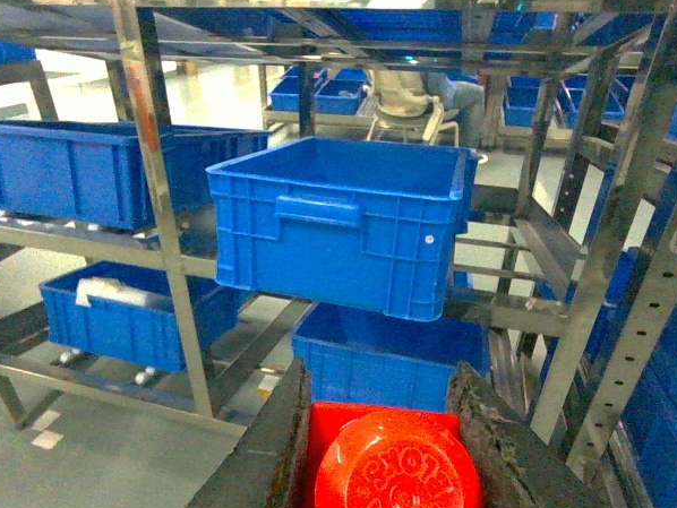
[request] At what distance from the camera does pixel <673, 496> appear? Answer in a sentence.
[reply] Pixel <673, 496> has a depth from the camera of 685 millimetres.
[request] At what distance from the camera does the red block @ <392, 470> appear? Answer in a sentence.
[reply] The red block @ <392, 470> has a depth from the camera of 68 millimetres.
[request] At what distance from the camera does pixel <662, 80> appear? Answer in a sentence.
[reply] Pixel <662, 80> has a depth from the camera of 497 millimetres.
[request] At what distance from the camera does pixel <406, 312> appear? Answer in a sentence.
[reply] Pixel <406, 312> has a depth from the camera of 583 millimetres.
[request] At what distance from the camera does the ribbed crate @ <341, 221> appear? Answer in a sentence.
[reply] The ribbed crate @ <341, 221> has a depth from the camera of 537 millimetres.
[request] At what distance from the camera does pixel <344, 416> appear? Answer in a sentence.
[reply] Pixel <344, 416> has a depth from the camera of 87 millimetres.
